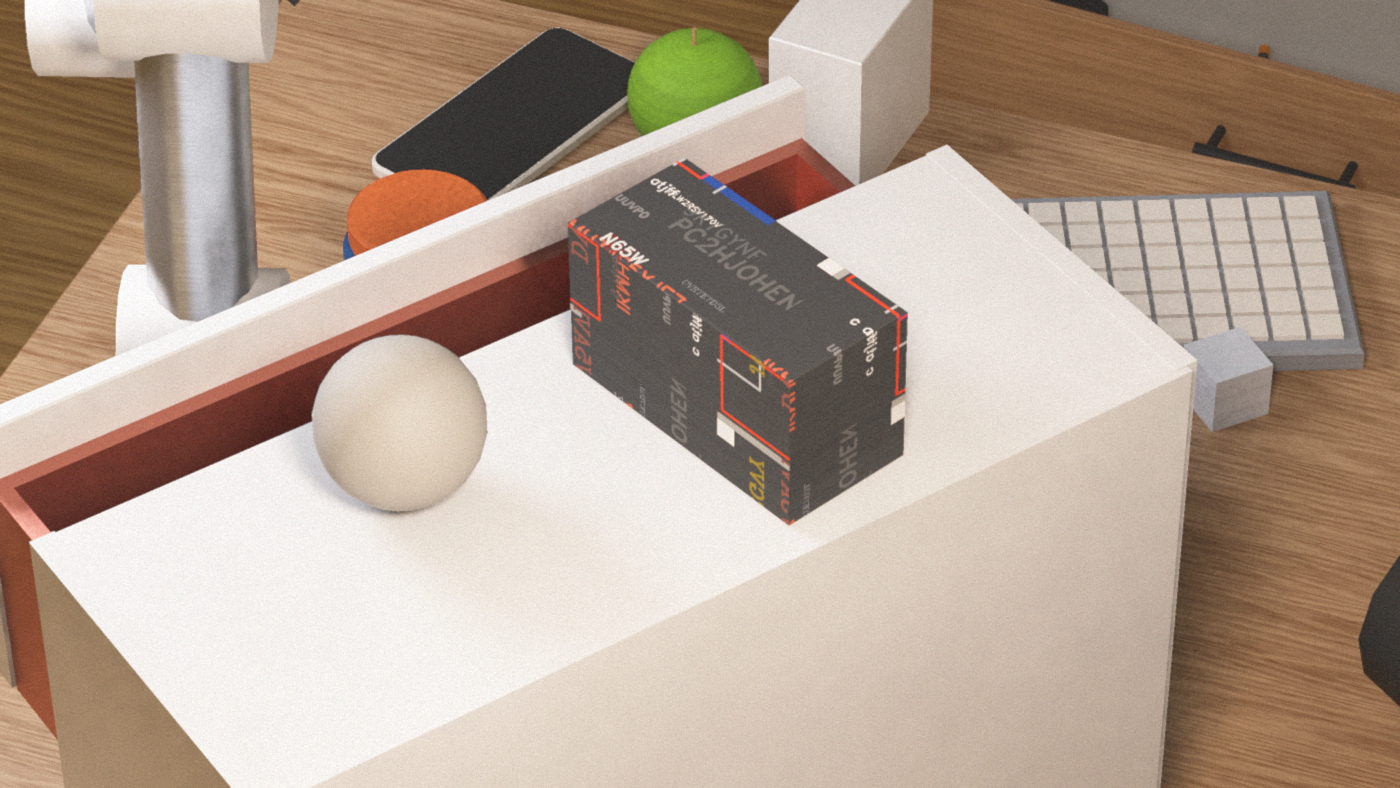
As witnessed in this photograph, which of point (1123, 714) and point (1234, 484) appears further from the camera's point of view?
point (1234, 484)

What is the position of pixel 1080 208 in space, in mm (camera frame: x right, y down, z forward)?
(197, -96, 2351)

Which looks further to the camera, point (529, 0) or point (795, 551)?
point (529, 0)

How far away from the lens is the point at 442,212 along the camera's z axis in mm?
2159

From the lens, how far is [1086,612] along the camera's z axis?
1.84 meters

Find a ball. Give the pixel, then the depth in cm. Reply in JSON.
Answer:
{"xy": [399, 423], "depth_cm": 168.9}

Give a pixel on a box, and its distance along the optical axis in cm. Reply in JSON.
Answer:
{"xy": [738, 339], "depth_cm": 169.5}

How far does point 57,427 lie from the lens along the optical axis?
1811mm

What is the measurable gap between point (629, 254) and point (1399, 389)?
657 millimetres

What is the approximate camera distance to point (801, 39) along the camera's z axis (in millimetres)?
2335

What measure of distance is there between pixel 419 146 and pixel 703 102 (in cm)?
15.8

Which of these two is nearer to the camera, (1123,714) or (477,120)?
(1123,714)

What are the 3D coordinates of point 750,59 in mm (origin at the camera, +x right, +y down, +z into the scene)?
(27, -176, 2391)

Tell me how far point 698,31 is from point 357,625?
2.513ft

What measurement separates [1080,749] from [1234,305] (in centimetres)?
45.2

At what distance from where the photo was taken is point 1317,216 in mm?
2347

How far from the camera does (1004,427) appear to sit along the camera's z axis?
5.802 feet

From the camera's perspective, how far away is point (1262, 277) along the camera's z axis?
231.0 cm

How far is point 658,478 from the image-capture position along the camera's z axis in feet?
5.73
